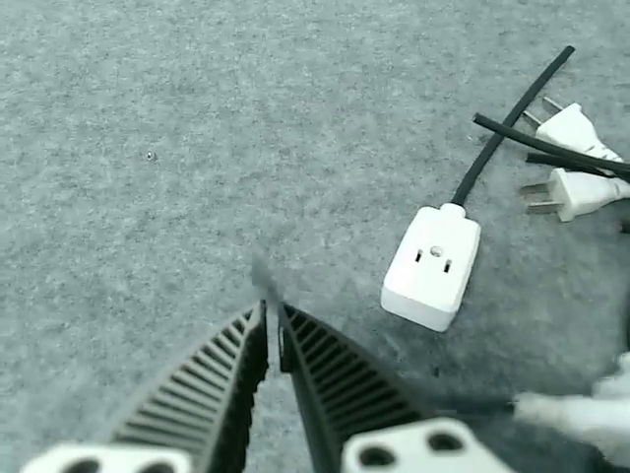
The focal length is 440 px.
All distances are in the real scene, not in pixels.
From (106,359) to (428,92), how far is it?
0.704 ft

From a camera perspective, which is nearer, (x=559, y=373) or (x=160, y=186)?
(x=559, y=373)

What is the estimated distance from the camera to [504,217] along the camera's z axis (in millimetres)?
209

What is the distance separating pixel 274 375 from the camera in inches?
7.25

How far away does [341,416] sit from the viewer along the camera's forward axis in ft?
0.271

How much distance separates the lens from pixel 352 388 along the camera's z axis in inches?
3.50

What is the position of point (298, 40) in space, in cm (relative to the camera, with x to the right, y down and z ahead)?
(-1.0, -12.6, 28.5)

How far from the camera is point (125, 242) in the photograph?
22.2 centimetres

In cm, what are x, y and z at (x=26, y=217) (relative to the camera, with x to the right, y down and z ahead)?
(-15.3, -1.1, 23.7)

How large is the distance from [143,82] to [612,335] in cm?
28.4

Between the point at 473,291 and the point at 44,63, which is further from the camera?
the point at 44,63

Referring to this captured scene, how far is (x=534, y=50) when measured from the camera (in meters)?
0.260

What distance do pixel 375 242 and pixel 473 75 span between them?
4.84 inches

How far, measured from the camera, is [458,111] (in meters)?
0.243

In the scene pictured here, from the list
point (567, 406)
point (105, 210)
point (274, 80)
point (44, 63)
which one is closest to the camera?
point (567, 406)

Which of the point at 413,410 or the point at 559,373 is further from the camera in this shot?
the point at 559,373

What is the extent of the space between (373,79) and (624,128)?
0.440 ft

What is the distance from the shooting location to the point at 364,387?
88 mm

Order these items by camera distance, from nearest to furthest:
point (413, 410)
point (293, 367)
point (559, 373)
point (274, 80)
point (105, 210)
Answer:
point (413, 410), point (293, 367), point (559, 373), point (105, 210), point (274, 80)

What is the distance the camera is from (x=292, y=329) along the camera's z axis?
11.0cm

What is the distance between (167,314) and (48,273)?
6.8 cm

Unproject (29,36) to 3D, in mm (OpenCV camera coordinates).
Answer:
(-203, -143, 316)

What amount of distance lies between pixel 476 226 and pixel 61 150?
0.756 ft
